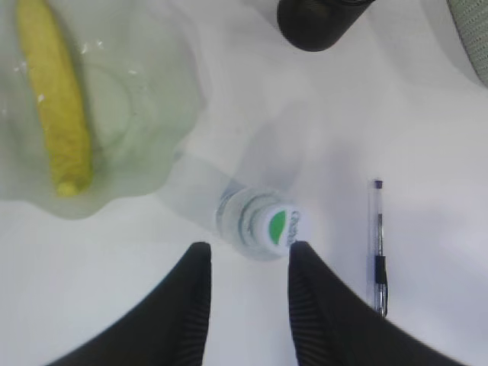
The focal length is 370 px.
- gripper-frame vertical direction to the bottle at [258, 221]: Down.
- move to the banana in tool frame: Left 17.2 centimetres / up 2.4 centimetres / forward 23.8 centimetres.
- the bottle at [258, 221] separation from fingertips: 10.8 centimetres.
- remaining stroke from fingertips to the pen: 24.6 centimetres.
